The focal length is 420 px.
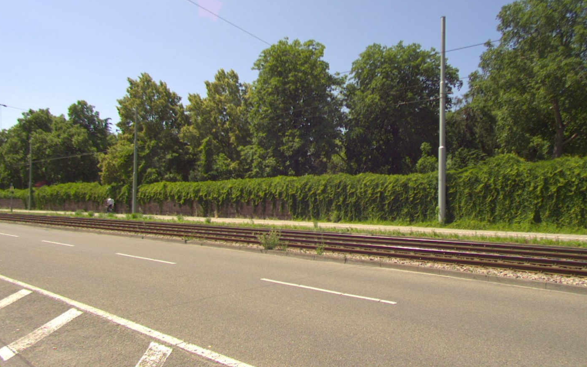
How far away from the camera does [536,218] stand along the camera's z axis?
18.2 metres

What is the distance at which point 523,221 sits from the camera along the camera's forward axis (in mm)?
18471

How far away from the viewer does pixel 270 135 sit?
33094 mm

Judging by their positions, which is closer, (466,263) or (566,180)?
(466,263)

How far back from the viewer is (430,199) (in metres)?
21.6

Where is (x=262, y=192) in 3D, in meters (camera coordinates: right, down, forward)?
(-2.21, 0.65, 30.09)

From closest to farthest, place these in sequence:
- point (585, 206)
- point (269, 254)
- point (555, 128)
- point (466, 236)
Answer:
point (269, 254)
point (466, 236)
point (585, 206)
point (555, 128)

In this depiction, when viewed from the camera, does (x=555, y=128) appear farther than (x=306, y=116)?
No

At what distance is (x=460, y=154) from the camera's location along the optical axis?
3994 cm

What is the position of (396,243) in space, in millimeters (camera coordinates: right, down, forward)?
(3636, 2076, 14629)

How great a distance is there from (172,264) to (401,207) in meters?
15.5

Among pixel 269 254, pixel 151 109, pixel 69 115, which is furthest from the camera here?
pixel 69 115

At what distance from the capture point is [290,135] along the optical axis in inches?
1239

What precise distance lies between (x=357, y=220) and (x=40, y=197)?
174 feet

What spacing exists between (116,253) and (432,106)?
2712cm

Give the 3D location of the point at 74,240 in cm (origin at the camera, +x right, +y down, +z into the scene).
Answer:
(-885, 223, 1709)

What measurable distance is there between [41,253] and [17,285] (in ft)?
18.6

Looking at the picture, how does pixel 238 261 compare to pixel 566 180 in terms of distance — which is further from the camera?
pixel 566 180

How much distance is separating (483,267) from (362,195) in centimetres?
1485

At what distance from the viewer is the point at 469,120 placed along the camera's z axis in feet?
136

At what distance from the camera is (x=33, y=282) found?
7674mm

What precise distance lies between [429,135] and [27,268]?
29.6 m

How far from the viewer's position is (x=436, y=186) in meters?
21.4
